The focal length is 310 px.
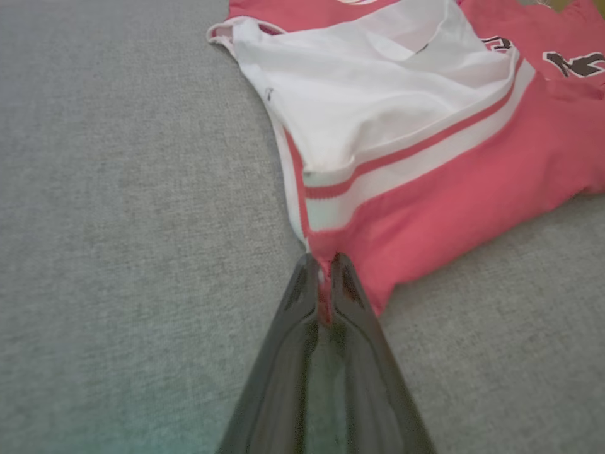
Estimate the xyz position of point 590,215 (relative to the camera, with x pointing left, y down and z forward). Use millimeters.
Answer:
(-134, -6, 131)

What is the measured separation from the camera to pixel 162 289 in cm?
9.4

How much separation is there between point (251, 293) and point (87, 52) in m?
0.16

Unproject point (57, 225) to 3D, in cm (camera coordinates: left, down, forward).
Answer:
(8.0, 0.0, 10.3)

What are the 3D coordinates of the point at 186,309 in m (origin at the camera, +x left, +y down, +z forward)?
(0.034, 0.024, 0.091)

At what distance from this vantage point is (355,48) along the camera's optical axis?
153 millimetres

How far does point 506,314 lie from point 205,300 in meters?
0.10

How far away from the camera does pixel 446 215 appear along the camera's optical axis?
0.11m

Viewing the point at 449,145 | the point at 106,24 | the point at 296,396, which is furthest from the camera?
the point at 106,24

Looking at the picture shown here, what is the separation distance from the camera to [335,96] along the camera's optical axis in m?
0.14

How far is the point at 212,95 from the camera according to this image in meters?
0.15

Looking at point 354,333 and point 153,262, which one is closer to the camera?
point 354,333

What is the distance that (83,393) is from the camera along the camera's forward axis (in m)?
0.08

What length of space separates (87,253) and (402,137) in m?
0.11

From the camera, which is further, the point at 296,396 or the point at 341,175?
the point at 341,175

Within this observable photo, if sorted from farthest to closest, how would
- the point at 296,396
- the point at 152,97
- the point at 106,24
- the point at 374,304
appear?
the point at 106,24 > the point at 152,97 > the point at 374,304 > the point at 296,396

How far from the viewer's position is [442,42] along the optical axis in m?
0.14

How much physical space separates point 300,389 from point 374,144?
8.6cm

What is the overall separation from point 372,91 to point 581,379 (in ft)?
0.45

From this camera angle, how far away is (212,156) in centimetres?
12.6

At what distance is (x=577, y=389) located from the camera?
0.293 ft

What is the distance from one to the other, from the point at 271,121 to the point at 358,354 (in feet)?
0.35

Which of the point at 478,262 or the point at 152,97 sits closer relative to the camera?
the point at 478,262
